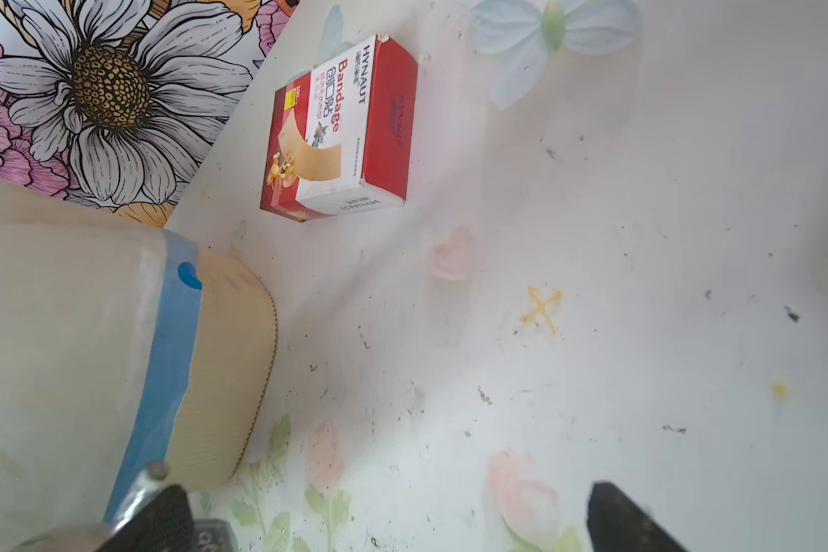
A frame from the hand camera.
Prompt: would 4 cm of forward travel leave the gripper short of the shavings at (790, 314)
a) Yes
b) No
Response: a)

Prompt: Can you confirm the shavings at (790, 314) lies to the right of the end effector?
a) No
b) Yes
Response: b)

